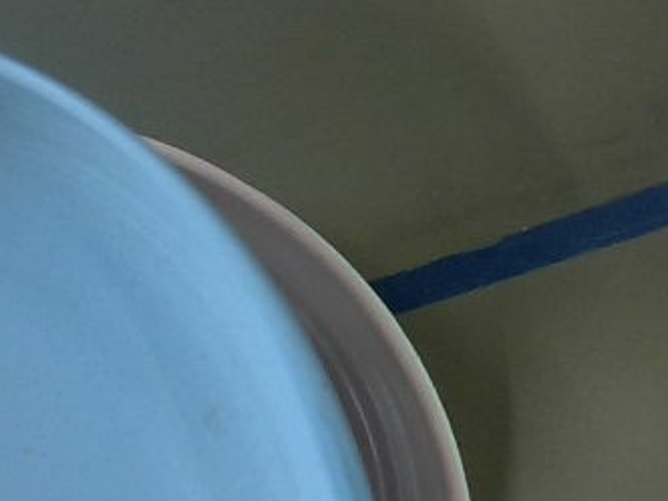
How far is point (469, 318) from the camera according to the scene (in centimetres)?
22.9

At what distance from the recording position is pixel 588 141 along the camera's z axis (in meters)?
0.22

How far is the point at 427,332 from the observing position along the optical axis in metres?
0.23

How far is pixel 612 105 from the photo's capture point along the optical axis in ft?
0.72

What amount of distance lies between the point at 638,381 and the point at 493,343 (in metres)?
0.04

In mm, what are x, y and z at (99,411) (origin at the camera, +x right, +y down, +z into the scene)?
(-42, 29, 166)

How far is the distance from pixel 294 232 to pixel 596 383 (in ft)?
0.27

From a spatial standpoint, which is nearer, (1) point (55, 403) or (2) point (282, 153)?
(1) point (55, 403)

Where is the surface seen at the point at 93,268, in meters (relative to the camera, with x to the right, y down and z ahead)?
(-0.042, 0.003, 0.161)

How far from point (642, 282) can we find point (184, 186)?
0.12 m

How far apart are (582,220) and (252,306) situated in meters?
0.10

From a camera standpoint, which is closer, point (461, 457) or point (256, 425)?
point (256, 425)

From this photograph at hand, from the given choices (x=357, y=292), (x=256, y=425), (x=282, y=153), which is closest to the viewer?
(x=256, y=425)

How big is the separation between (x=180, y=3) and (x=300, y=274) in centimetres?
7.7

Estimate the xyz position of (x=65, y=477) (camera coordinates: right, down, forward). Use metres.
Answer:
(-0.049, 0.042, 0.169)

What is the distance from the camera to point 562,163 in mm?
223

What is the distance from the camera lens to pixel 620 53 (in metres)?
0.22

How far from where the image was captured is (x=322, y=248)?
0.707 feet

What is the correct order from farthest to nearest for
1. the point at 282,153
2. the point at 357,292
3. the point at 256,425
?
1. the point at 282,153
2. the point at 357,292
3. the point at 256,425

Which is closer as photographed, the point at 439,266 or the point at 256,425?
the point at 256,425

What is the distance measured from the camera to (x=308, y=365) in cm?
19.1

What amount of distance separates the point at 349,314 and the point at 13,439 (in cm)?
8.0

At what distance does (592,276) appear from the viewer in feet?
0.73
